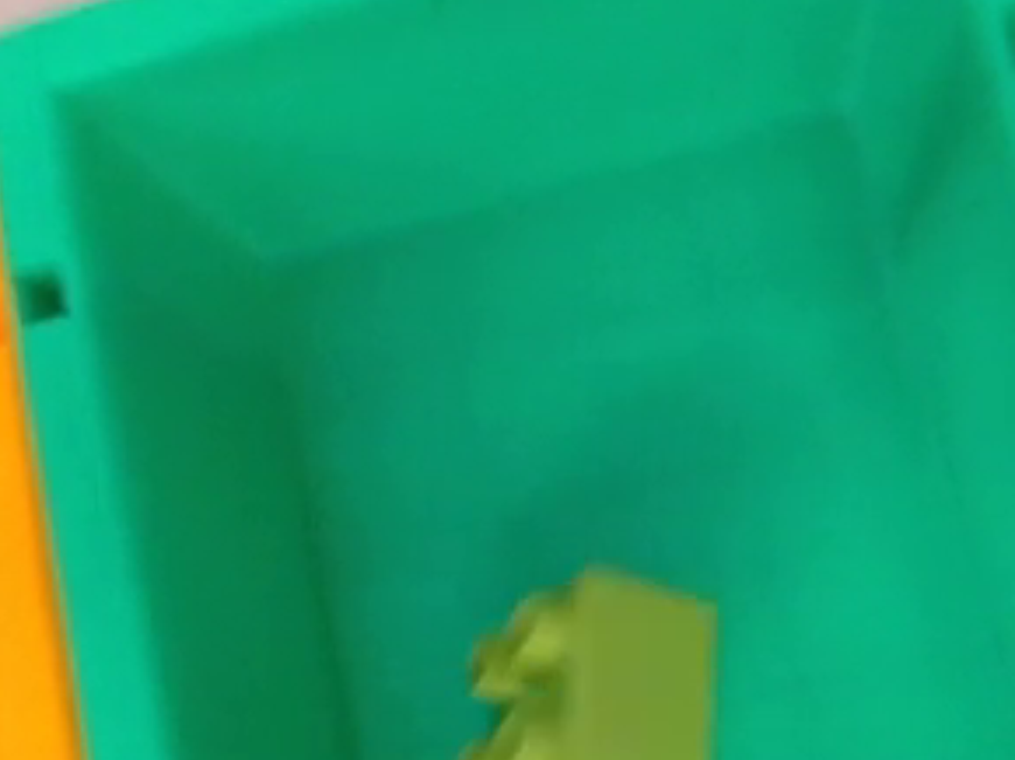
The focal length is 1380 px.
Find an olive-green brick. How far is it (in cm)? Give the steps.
Position in the image: (589, 723)
Edges: (491, 715), (715, 728)
Span in pixels = sqrt((715 - 491)**2 + (728 - 715)**2) = 224 px
Physical span ~ 2.9 cm
Distance = focal length * physical span / span in pixels = 1380 * 2.9 / 224 = 17.9 cm
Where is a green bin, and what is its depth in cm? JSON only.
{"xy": [152, 628], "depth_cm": 15.5}
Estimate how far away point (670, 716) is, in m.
0.178
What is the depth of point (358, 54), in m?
0.170
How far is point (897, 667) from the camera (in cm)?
20.2
